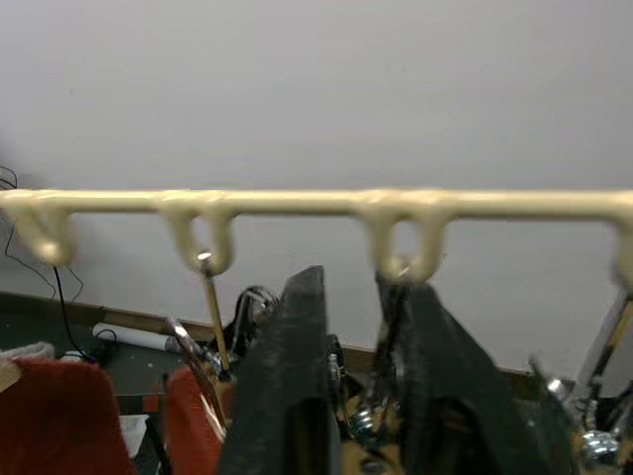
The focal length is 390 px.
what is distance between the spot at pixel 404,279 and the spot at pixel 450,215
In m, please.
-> 0.018 metres
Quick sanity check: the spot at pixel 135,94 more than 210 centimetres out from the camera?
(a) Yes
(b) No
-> b
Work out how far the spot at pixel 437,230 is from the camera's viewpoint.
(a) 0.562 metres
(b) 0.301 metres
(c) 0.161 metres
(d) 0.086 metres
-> d
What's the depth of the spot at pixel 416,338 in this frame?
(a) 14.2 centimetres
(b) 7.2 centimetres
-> b
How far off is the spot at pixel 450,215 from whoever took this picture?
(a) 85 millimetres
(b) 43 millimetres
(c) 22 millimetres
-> a
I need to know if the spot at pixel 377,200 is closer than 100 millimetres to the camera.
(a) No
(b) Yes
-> b
